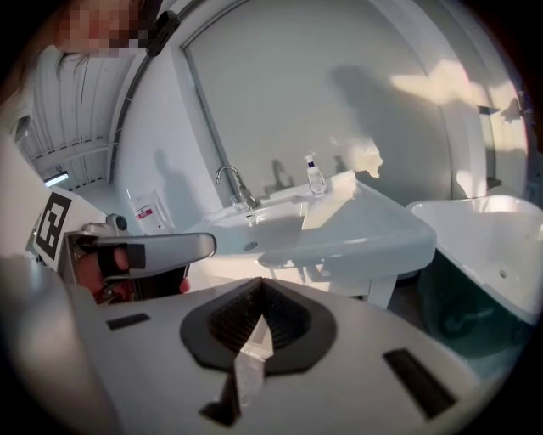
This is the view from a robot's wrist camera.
The depth at the red-and-white wall sticker located at 149,211 is 1136 millimeters.
The depth at pixel 229,145 is 779 millimeters.
The depth at pixel 307,188 is 564 millimeters.
The depth at pixel 206,190 is 821 millimeters.
The depth at pixel 348,135 is 532 millimeters.
